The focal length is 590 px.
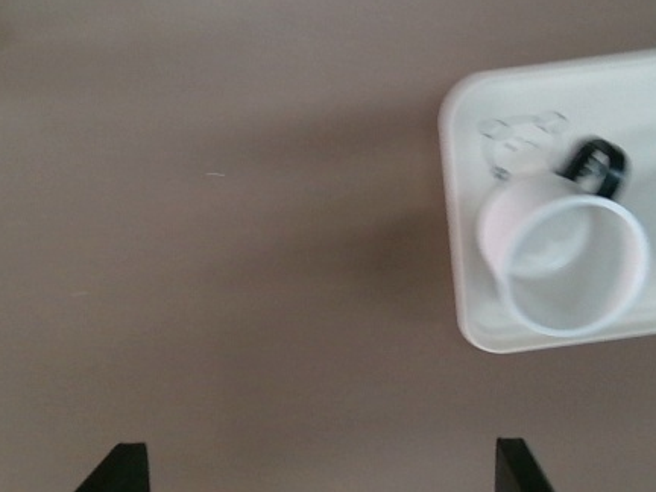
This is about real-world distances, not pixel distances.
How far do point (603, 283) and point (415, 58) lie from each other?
0.20 meters

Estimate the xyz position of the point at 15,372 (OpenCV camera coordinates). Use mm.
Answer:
(-251, 102, 490)

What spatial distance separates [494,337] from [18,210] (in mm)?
374

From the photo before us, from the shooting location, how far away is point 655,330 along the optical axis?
0.46 metres

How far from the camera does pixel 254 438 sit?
509 mm

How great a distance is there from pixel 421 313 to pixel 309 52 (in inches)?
8.49

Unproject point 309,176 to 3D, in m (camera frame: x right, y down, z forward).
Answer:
(-0.013, -0.051, 0.430)

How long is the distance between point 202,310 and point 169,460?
0.15m

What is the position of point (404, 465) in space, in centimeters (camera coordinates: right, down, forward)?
(6.8, 19.2, 51.6)

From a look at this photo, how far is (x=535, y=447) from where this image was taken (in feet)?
1.67

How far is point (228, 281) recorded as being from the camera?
0.46 m

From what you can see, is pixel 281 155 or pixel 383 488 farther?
pixel 383 488

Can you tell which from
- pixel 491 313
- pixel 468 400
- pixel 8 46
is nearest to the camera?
pixel 8 46

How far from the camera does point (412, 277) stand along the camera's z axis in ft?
1.49

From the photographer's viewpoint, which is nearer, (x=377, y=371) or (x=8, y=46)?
(x=8, y=46)

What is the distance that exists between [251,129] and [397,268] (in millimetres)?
150

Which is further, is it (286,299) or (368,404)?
(368,404)

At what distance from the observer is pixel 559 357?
1.569ft

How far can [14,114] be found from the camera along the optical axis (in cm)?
41.9

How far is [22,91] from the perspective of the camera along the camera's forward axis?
16.28 inches

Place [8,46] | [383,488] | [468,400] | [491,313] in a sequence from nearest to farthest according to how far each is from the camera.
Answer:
[8,46]
[491,313]
[468,400]
[383,488]

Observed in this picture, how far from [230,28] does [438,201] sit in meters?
0.19

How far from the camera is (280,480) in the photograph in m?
0.52
